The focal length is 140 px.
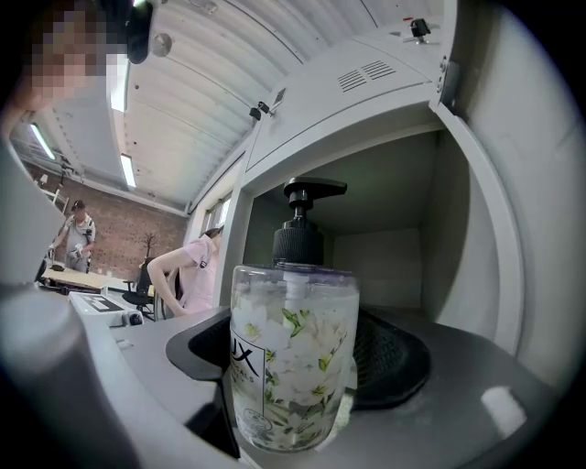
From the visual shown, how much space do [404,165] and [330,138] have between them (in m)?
0.117

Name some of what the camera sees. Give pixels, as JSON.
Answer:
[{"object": "clear pump bottle", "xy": [291, 349]}]

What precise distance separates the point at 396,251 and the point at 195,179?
3341 mm

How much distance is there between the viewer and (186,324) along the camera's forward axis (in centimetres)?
5.6

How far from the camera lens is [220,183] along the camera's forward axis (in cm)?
213.5

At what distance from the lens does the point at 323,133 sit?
112 millimetres

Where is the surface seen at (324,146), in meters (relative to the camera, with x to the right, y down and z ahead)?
(0.030, -0.086, 0.118)

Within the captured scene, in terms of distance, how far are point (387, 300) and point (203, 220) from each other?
12.906ft

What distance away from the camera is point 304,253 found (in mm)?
76

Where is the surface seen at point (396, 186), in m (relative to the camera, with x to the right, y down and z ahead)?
(0.164, -0.079, 0.185)

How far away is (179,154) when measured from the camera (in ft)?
5.509

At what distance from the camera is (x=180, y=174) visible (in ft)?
7.195

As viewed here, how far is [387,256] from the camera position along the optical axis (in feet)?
1.229

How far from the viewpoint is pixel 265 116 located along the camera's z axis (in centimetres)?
24.3

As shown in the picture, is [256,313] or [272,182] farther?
[272,182]

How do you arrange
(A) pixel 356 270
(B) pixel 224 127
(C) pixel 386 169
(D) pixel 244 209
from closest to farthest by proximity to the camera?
(C) pixel 386 169, (D) pixel 244 209, (A) pixel 356 270, (B) pixel 224 127

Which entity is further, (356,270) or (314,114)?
(356,270)

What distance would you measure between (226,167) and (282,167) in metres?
2.228
